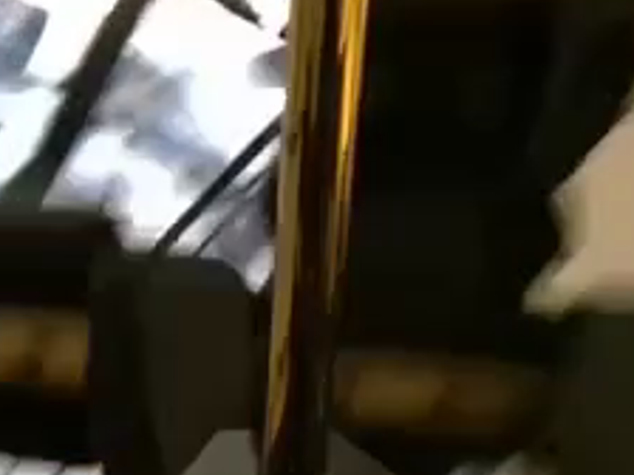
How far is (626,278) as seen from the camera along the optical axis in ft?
11.02

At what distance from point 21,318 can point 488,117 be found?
0.315 feet

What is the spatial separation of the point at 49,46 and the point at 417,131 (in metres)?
3.14

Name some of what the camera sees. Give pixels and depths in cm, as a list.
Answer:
- gold stem (312, 219): 8.7 cm

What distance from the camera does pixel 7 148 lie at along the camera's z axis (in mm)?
3157

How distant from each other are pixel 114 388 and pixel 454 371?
6.4cm

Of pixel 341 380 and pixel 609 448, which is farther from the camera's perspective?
pixel 341 380

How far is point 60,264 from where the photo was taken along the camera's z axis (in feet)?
0.55

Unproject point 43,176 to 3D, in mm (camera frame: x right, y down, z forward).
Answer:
(-324, -73, 1060)

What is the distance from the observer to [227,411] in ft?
0.48

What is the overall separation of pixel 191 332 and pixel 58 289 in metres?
0.03

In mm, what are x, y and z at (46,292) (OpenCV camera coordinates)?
(-52, 10, 171)

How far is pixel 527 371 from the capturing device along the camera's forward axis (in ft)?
0.58

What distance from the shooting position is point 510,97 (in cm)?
17.3

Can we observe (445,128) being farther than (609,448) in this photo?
Yes

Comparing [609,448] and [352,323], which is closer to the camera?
[609,448]

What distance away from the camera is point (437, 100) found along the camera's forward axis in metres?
0.17

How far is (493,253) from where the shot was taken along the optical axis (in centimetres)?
18.0
